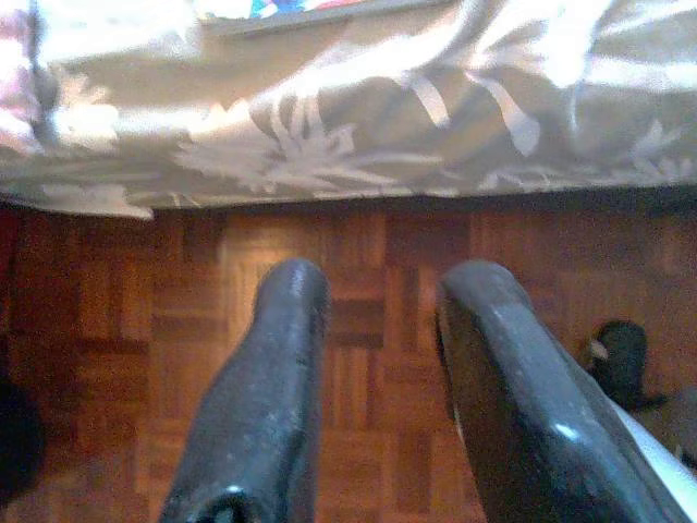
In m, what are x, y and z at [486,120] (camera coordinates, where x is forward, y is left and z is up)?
(0.291, -0.089, 0.095)

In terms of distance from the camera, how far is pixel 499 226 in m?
0.674

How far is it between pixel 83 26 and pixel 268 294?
0.276 meters

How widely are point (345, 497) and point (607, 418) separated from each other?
746mm

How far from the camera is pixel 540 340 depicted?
6.8 cm

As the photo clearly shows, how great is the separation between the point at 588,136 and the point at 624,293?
0.453 metres

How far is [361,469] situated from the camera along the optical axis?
27.76 inches

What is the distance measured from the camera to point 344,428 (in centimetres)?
70.3

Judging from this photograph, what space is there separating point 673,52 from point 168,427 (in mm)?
834

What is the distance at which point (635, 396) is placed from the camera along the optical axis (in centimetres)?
62.0

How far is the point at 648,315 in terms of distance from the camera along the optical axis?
0.657m

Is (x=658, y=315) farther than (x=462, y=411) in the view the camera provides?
Yes

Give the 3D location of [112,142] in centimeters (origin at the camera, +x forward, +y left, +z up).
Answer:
(31.3, 17.5, 8.7)

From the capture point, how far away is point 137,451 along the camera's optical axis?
0.775 metres

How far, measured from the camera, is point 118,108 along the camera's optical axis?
0.977ft

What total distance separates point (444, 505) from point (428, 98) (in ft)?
2.155

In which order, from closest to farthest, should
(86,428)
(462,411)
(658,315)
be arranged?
1. (462,411)
2. (658,315)
3. (86,428)

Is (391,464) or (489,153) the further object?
(391,464)

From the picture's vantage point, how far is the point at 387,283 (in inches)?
27.42

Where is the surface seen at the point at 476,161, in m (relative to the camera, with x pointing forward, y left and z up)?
(0.340, -0.096, 0.078)

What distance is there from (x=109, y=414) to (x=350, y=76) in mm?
777

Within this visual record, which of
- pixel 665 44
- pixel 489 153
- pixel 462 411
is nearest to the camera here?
pixel 462 411

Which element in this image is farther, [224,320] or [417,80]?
[224,320]
